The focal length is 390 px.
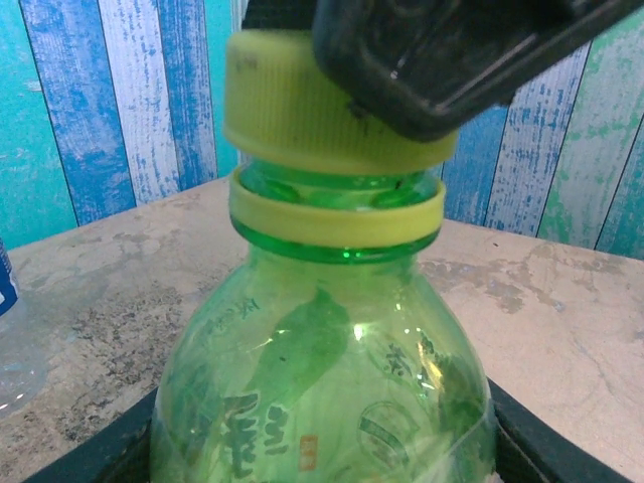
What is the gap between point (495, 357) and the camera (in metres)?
0.330

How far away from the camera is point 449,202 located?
2.197 feet

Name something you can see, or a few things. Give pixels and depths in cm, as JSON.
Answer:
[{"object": "green bottle", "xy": [322, 382], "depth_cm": 5.6}]

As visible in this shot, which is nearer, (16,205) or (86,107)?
(16,205)

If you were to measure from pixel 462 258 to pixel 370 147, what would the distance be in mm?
478

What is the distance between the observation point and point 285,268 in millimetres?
62

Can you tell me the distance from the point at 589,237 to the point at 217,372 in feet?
2.207

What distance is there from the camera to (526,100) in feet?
1.831

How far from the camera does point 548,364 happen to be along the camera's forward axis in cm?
32.5

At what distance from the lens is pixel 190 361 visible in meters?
0.064

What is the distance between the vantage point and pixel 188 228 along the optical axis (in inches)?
21.35

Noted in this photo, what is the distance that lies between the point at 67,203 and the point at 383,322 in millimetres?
591

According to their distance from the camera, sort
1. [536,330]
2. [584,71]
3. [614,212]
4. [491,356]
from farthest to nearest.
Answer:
[614,212] → [584,71] → [536,330] → [491,356]

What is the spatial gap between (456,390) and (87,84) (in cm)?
61.5

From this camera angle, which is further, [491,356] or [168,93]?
[168,93]

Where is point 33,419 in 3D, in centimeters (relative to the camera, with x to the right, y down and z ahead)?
(-19.1, 11.7, 25.6)

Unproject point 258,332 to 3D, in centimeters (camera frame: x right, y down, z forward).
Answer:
(-1.0, 1.4, 6.0)

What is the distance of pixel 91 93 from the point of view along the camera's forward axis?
527mm
